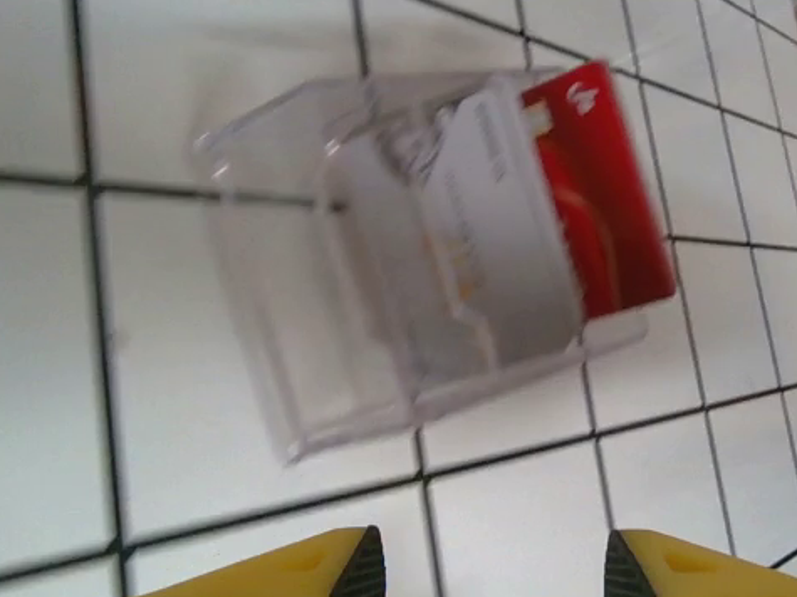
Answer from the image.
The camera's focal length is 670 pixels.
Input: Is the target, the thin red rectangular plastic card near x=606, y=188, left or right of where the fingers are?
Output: right
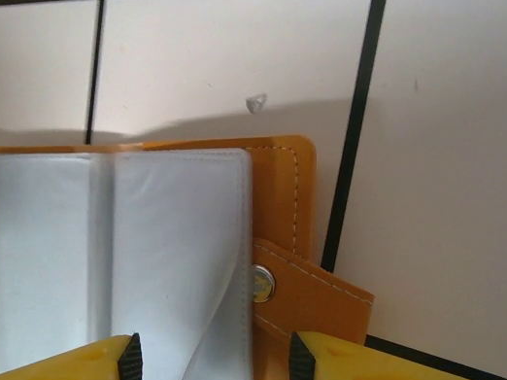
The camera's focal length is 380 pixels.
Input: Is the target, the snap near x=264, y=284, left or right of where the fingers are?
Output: right
